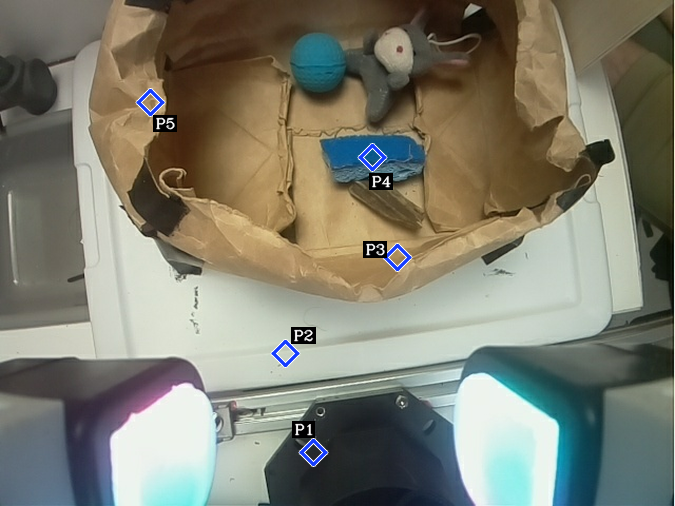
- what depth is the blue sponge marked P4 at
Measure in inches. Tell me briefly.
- It's 9.6 inches away.
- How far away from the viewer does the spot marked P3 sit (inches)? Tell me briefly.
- Its depth is about 10.2 inches.
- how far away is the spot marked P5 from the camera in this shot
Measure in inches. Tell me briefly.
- It's about 6.5 inches away.
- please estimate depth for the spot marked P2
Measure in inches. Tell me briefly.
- Close to 10.4 inches.
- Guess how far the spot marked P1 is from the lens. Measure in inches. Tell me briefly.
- Looks like 9.8 inches.
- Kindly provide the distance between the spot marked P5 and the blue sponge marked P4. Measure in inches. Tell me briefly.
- It comes to 5.6 inches.
